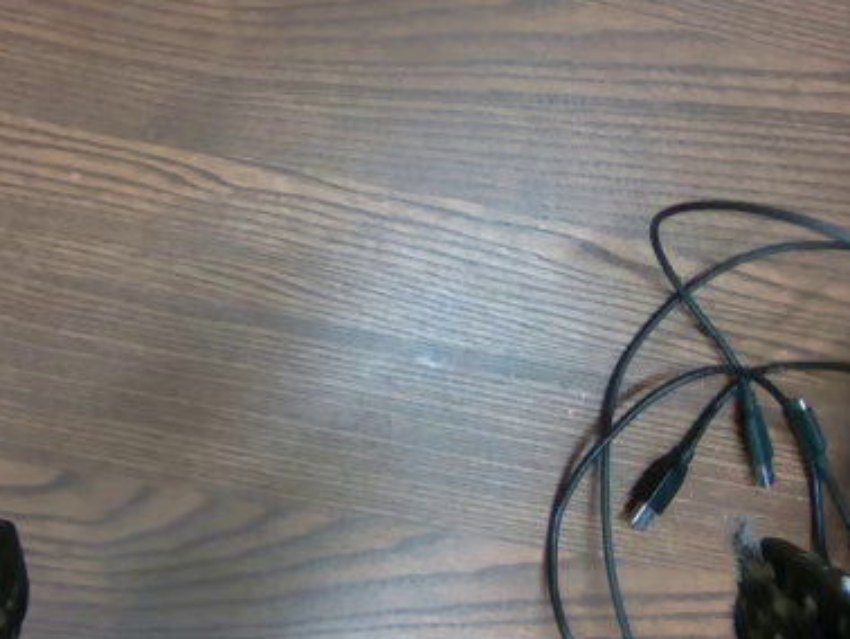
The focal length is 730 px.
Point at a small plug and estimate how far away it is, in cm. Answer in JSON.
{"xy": [653, 491], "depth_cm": 36.6}
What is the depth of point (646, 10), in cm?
39.0
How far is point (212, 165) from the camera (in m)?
0.359
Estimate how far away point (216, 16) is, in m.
0.364
